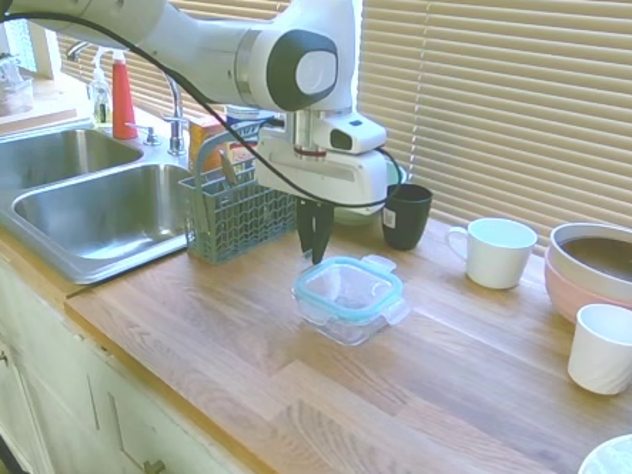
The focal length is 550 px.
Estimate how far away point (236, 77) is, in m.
0.605
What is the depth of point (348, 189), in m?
0.701
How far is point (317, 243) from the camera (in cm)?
78.0
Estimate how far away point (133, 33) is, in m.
0.437
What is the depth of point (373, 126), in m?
0.684
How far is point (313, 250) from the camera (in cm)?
79.0
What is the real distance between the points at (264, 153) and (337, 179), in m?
0.127
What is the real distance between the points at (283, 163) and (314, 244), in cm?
12.2
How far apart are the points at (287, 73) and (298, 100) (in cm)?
3.4
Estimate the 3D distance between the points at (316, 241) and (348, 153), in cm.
15.3
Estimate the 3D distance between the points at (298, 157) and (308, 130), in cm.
6.5
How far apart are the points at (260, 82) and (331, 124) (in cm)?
11.9
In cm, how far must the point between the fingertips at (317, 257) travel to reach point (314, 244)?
2.8
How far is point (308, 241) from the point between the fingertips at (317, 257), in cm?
3.0
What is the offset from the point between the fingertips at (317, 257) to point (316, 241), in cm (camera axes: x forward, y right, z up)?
-2.4, -0.4, 2.2
